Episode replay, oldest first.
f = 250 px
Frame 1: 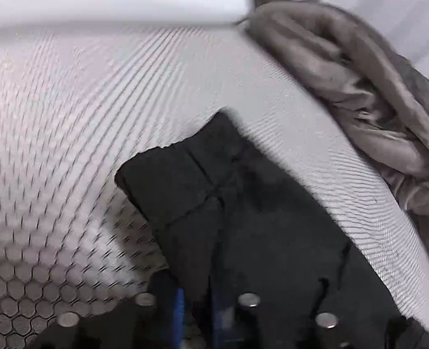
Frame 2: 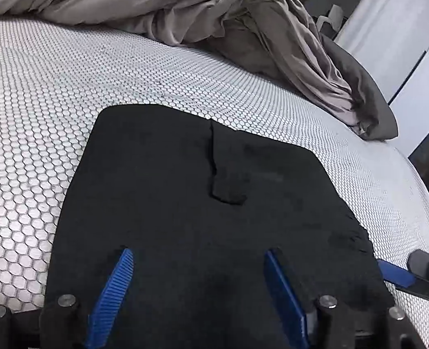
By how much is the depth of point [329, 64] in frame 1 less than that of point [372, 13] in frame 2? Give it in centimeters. 135.3 centimeters
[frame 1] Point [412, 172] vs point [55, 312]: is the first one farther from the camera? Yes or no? yes
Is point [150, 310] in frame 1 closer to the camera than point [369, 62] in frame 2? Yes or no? yes
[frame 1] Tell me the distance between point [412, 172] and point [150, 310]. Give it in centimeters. ~71.6 centimeters
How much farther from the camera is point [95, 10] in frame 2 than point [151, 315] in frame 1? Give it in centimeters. 35.9 centimeters
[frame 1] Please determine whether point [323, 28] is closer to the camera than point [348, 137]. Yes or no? yes
